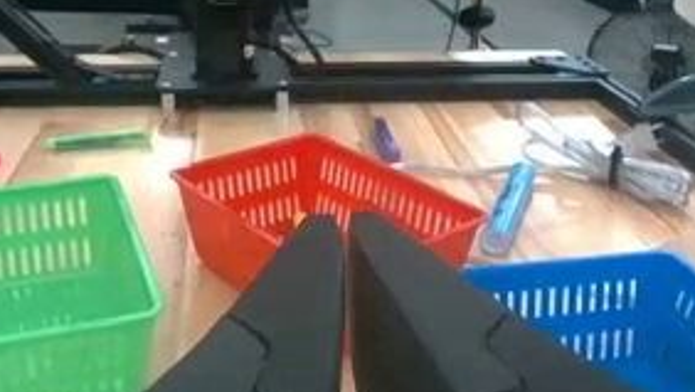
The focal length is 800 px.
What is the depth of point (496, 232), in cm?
49.6
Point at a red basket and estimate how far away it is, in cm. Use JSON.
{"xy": [311, 176], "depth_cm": 52.2}
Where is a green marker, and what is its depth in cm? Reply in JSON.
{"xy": [104, 139], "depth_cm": 66.8}
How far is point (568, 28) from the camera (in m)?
4.570
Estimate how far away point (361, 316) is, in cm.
8.9
